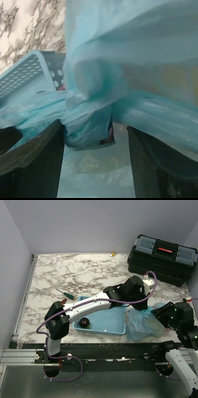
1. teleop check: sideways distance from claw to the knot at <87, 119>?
Left: 0.4 centimeters.
